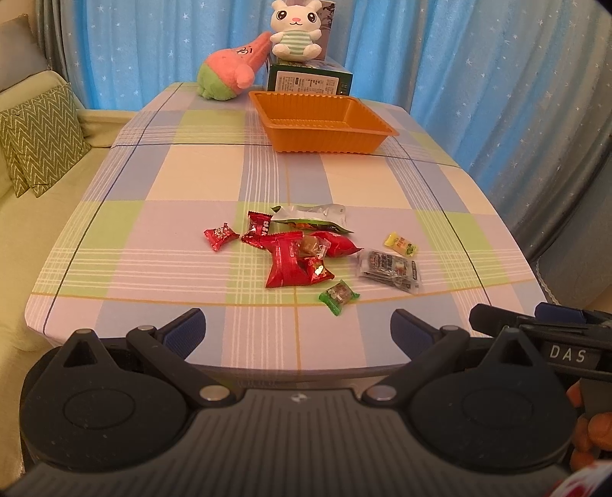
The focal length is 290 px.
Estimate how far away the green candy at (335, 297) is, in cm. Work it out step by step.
Real size ≈ 3.4 cm
Edges: (327, 306), (349, 286)
Size in pixels = √((349 − 327)² + (306 − 286)²) = 30 px
Distance = focal length × real size ÷ size in pixels = 290 × 3.4 ÷ 30 = 32.9 cm
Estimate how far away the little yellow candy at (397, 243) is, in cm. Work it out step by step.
Real size ≈ 4.7 cm
Edges: (387, 237), (414, 255)
Size in pixels = √((414 − 387)² + (255 − 237)²) = 32 px
Distance = focal length × real size ÷ size in pixels = 290 × 4.7 ÷ 32 = 42.6 cm
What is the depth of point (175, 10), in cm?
75.2
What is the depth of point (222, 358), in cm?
26.2
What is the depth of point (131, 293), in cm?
28.7
